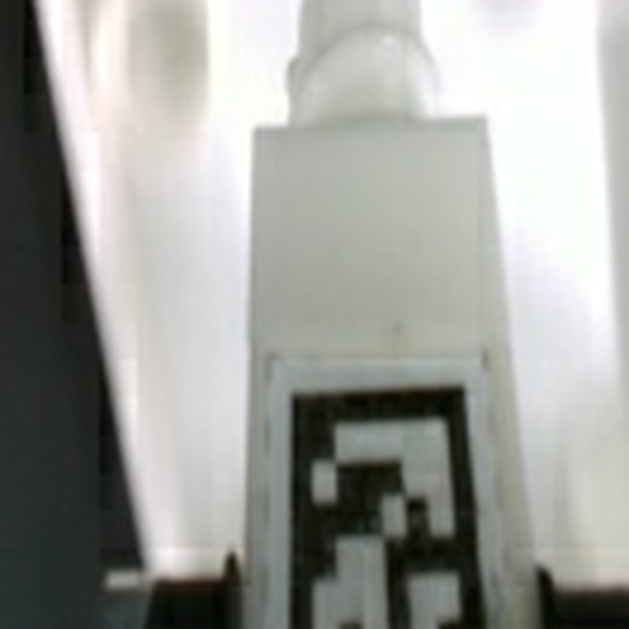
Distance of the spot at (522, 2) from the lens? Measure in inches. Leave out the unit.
8.8
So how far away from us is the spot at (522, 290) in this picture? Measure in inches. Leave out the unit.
9.6
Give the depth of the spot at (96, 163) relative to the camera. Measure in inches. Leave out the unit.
9.0
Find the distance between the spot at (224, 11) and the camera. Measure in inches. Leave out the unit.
8.6
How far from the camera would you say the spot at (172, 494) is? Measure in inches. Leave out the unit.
10.0
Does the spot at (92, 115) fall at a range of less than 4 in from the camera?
no
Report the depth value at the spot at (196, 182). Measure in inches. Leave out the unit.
9.1
